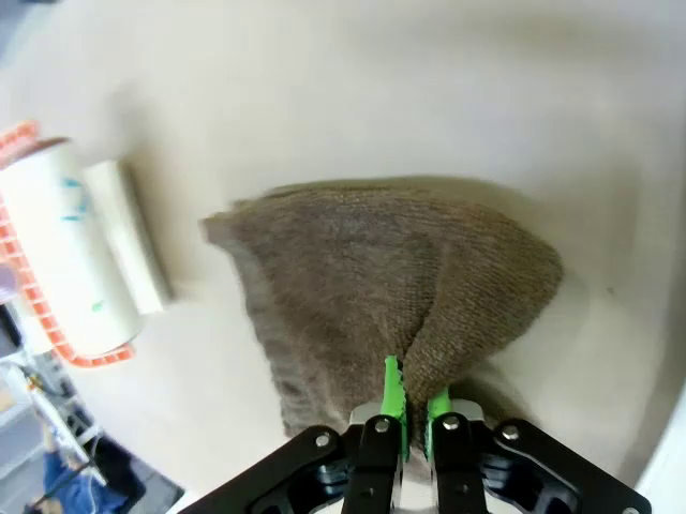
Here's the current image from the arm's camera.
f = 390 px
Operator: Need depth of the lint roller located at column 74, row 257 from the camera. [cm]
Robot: 16.3cm.
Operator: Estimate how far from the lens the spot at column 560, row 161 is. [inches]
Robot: I'd say 4.4in.
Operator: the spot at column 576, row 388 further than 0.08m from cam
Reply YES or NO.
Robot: YES
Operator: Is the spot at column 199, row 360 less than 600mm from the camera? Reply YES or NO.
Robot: YES
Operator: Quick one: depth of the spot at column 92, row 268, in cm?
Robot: The depth is 17.2cm.
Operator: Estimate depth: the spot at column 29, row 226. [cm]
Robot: Roughly 14.5cm from the viewpoint.
